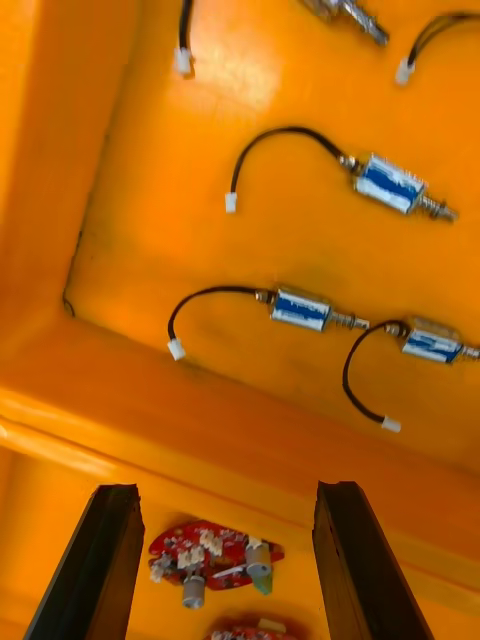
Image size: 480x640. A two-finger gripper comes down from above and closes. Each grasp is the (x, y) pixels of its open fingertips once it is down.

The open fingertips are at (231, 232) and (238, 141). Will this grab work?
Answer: Yes

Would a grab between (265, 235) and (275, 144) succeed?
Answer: No

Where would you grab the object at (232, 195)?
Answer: [[205, 185], [260, 191]]

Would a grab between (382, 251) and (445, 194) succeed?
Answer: No

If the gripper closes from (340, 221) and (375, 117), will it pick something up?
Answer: Yes

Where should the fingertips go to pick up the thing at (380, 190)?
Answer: [[344, 213], [389, 134]]

